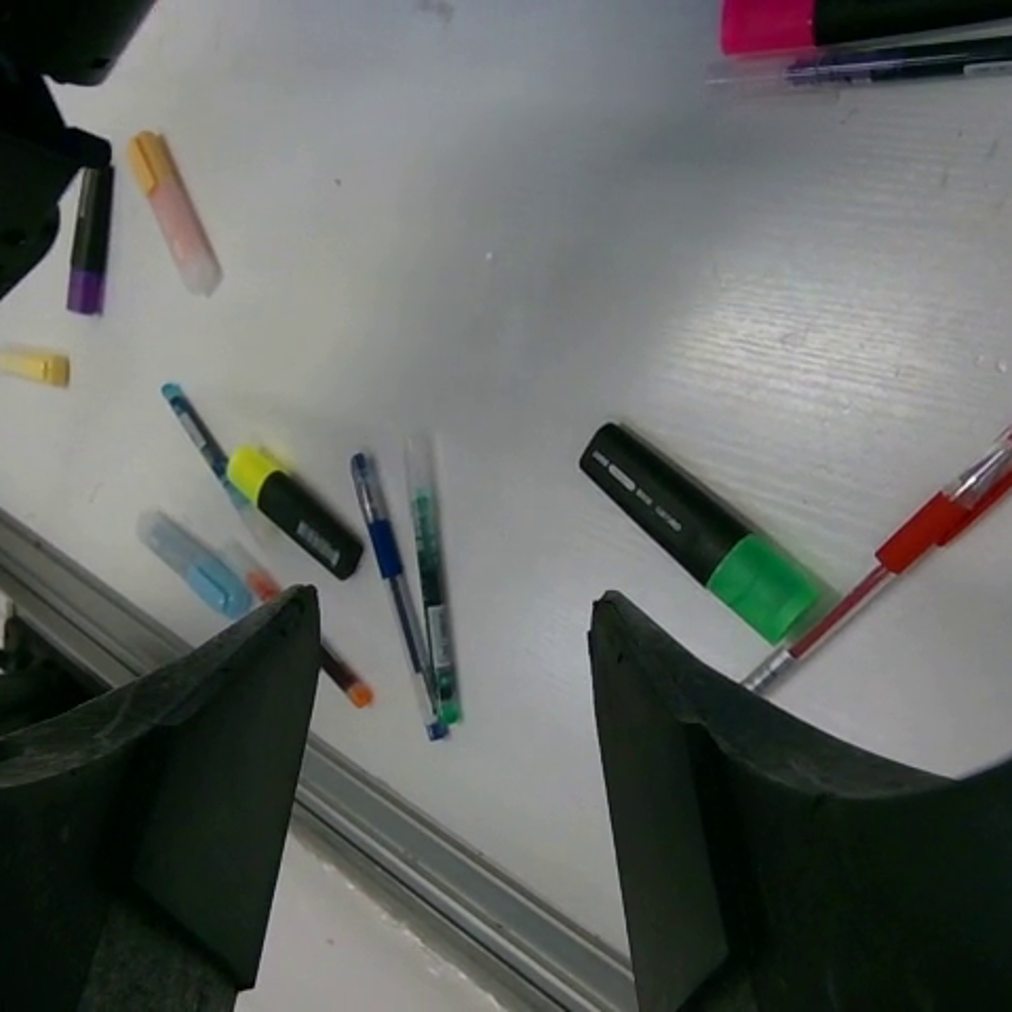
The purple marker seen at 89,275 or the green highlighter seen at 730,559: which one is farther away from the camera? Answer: the purple marker
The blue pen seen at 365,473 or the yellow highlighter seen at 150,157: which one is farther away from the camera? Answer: the yellow highlighter
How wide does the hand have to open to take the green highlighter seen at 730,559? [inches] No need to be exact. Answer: 1 in
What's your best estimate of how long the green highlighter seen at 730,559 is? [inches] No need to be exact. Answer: 4 in
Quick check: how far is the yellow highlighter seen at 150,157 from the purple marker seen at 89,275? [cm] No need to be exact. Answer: 11 cm
